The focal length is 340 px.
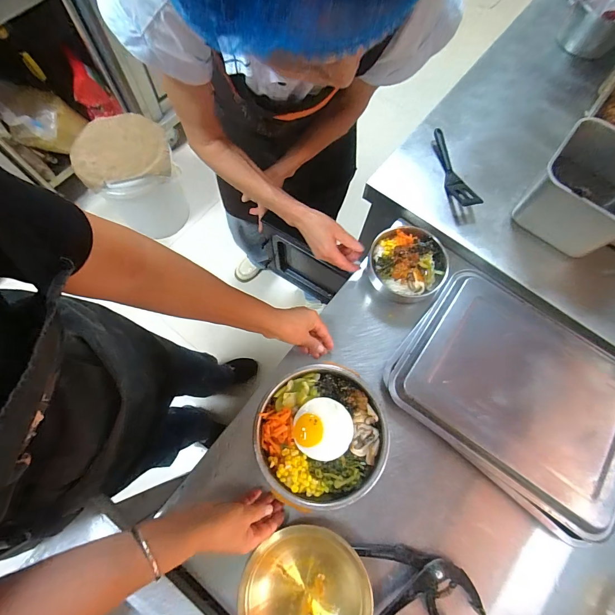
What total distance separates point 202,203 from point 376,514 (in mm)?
1296

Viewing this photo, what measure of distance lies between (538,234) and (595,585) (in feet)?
2.005

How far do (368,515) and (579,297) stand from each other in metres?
0.536

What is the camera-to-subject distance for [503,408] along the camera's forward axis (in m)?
0.542

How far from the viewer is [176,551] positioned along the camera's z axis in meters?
0.381

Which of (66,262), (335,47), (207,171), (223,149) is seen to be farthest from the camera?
(207,171)

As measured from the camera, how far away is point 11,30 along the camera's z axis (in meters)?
1.162

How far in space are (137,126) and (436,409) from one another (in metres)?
1.268

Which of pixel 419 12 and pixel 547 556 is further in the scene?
pixel 547 556

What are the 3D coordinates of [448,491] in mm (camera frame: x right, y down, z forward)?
(220, 287, 533)

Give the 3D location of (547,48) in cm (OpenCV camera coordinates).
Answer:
(58.3, -62.9, 83.3)

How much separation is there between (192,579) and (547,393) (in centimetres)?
60.5

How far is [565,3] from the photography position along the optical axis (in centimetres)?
85.7

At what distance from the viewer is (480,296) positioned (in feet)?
1.993

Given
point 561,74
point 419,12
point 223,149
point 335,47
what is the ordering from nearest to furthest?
point 335,47
point 419,12
point 223,149
point 561,74

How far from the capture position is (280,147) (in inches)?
28.32

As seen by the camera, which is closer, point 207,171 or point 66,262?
point 66,262

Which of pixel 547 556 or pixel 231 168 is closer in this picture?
pixel 231 168

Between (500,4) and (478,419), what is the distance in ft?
8.789

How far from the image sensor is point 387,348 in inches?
23.87

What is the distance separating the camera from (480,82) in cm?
78.2

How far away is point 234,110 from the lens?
66.4cm

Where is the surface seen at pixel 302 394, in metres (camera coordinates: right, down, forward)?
(-0.007, 0.129, 0.504)
